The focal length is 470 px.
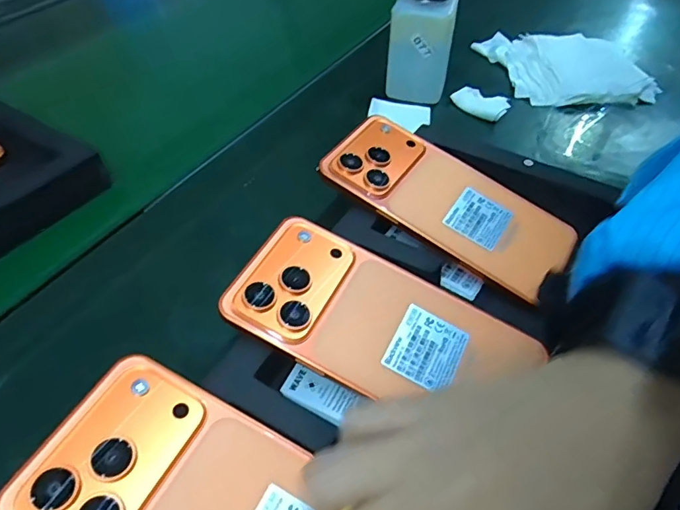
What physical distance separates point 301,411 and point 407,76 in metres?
0.32

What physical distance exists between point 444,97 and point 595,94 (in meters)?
0.14

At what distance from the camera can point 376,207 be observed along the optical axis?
0.942 feet

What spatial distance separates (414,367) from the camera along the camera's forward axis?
0.23 metres

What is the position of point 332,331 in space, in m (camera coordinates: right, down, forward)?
(-0.004, 0.038, 0.231)

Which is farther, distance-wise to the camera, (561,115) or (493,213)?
(561,115)

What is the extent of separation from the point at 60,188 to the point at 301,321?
227 mm

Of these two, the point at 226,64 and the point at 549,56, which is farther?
the point at 226,64

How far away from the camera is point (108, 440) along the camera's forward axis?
0.19m

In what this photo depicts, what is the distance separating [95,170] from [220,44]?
1.97 meters

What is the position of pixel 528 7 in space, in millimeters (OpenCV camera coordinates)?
(290, -378, 720)

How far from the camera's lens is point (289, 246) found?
255 millimetres

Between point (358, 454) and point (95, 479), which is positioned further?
point (95, 479)

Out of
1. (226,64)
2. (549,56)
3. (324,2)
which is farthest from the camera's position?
(226,64)

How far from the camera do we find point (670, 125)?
39.8cm

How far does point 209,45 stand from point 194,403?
86.41 inches

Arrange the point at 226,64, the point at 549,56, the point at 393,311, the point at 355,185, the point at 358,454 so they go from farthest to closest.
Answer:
the point at 226,64 > the point at 549,56 > the point at 355,185 > the point at 393,311 > the point at 358,454

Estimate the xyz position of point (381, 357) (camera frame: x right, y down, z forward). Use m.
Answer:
(0.021, 0.051, 0.229)

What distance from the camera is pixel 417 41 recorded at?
1.312 ft

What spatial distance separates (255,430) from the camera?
0.658 ft

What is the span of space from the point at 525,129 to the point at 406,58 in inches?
4.86

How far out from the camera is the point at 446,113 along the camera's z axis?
440mm

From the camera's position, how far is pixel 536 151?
39.7 centimetres
